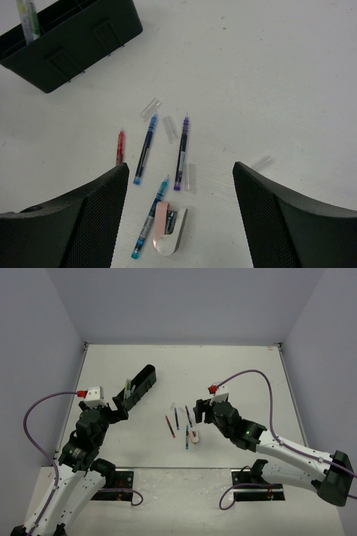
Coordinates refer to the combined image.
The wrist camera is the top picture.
closer object to fingertips the pinkish-white block at 170,228 vs the red pen at 119,147 ... the pinkish-white block
hand lateral shift for the blue pen at 145,148 ... left by 0.058 m
the teal pen at 150,218 lateral position vs fingertips ... left by 0.044 m
the purple pen at 181,152 ahead of fingertips along the approach axis ... 0.115 m
